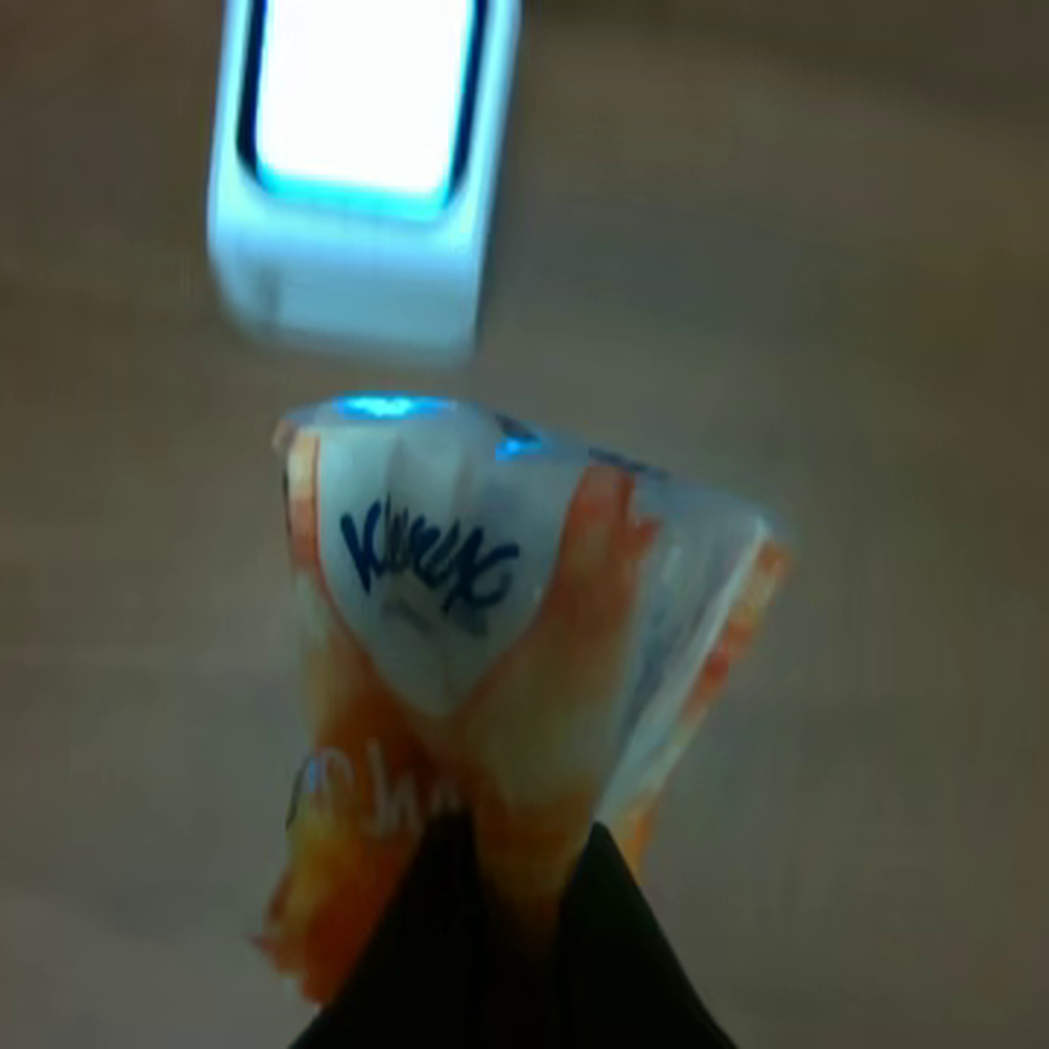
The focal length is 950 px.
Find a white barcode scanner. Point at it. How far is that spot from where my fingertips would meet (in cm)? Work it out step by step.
Where the fingertips would meet: pixel (531, 867), depth ~ 9.5 cm
White barcode scanner: pixel (362, 83), depth ~ 29.5 cm
Forward = object depth - fingertip depth = 29.5 - 9.5 = 20.0 cm
Right of the fingertips ~ -5.3 cm
Down from the fingertips ~ -17.2 cm
Distance = sqrt(forward**2 + right**2 + down**2) = sqrt(20.0**2 + (-5.3)**2 + (-17.2)**2) = 26.9 cm
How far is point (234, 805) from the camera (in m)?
0.325
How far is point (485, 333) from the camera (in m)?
0.359
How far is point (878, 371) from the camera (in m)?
0.365
